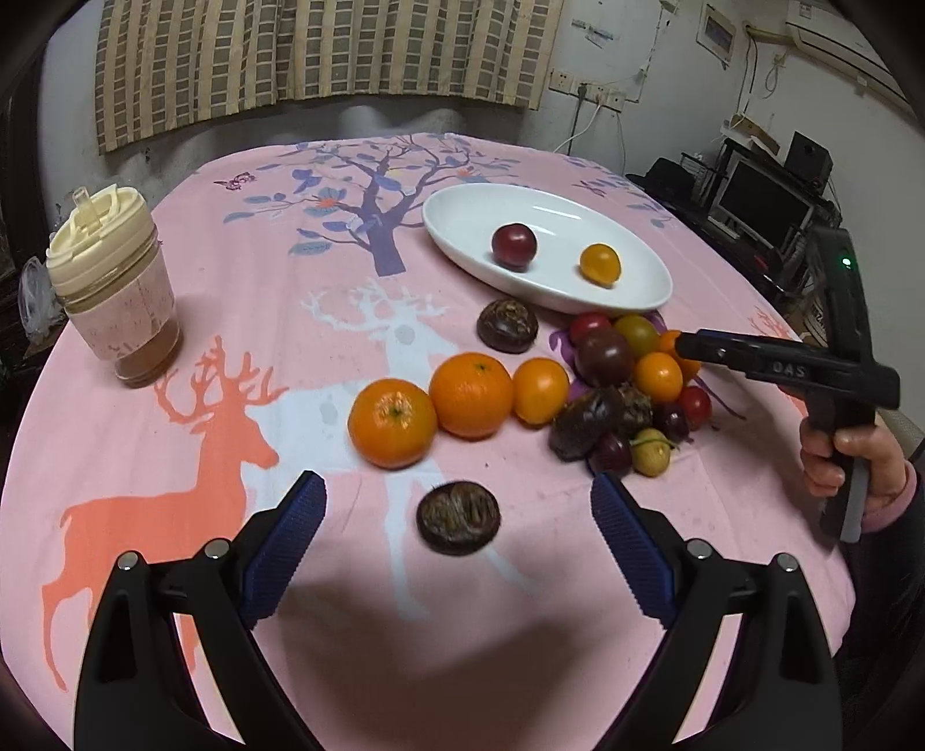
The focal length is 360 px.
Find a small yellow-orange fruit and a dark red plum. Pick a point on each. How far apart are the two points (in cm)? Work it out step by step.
Small yellow-orange fruit: pixel (600, 266), depth ≈ 29.8 cm
Dark red plum: pixel (514, 246), depth ≈ 27.7 cm
Offset in the image plane ≈ 8.5 cm
Depth offset = 29.8 − 27.7 = 2.1 cm
Distance = √(offset in the image plane² + depth offset²) = √(8.5² + 2.1²) = 8.8 cm
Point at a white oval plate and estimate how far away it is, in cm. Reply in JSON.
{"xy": [462, 197], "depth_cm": 36.2}
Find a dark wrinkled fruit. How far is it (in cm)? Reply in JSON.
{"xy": [459, 518], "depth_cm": 14.4}
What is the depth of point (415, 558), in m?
0.143
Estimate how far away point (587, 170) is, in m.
0.653
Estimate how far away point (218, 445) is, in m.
0.160
